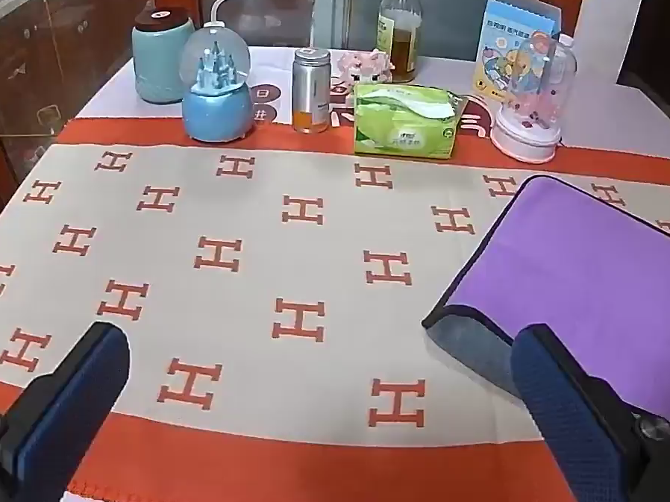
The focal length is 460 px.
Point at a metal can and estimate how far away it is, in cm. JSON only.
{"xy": [311, 63], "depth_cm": 59.2}
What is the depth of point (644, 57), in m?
2.643
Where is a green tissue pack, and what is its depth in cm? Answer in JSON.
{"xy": [398, 121], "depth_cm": 57.7}
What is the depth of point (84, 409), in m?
0.084
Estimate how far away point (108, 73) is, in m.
1.024
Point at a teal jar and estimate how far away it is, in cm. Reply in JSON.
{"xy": [158, 33], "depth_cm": 63.0}
